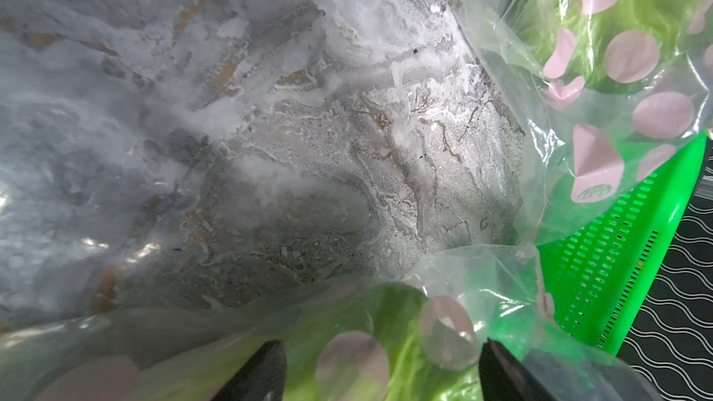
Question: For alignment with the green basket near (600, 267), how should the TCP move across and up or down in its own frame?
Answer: Right by 21.2 centimetres, then down by 10.1 centimetres

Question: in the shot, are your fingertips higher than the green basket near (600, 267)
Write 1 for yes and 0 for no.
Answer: 0

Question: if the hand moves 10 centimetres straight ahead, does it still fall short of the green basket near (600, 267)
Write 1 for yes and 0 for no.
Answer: 1

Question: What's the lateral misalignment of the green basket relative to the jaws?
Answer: Right by 21.2 centimetres

